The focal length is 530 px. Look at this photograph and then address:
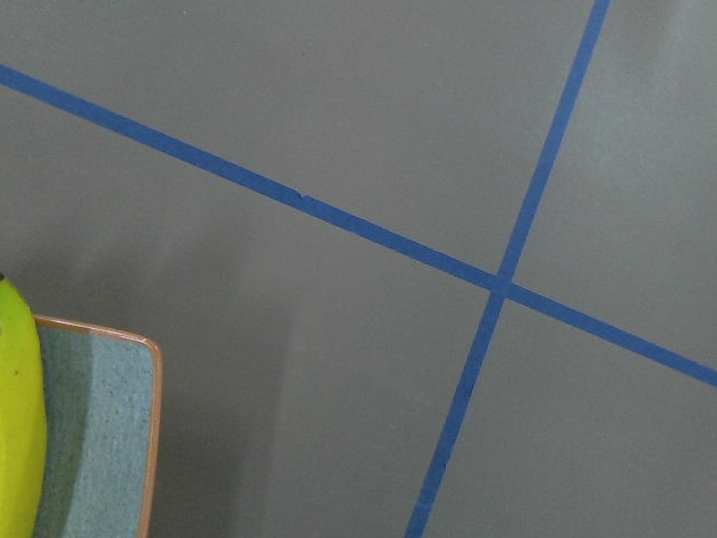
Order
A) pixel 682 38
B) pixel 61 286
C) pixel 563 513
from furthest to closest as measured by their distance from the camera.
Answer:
1. pixel 682 38
2. pixel 563 513
3. pixel 61 286

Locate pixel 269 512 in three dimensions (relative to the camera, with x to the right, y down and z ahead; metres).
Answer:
(-0.050, 0.136, 0.294)

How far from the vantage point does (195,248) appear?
297 millimetres

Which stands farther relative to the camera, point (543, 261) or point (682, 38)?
point (682, 38)

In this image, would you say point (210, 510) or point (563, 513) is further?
point (563, 513)

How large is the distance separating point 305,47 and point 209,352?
0.188m

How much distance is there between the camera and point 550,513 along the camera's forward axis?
12.66 inches

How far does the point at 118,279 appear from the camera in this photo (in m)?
0.289

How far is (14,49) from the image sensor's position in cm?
28.7

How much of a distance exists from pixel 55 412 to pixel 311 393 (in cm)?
12.8

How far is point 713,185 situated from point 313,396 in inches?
11.86

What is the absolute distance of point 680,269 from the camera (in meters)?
0.348

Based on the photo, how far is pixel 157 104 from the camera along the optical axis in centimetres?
29.8

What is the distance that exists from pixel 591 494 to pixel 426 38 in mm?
302

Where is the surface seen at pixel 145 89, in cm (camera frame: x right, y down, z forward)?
(-12.0, -10.2, 29.8)

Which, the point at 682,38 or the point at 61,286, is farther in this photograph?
the point at 682,38

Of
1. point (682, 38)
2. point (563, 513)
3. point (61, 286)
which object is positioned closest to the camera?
point (61, 286)

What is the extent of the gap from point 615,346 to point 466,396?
104 millimetres

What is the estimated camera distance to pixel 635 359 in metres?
0.339

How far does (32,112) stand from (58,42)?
0.042 m

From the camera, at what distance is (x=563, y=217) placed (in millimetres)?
336

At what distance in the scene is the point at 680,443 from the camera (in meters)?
0.340

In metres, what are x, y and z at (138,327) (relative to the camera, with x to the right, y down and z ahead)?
(-0.120, 0.032, 0.289)
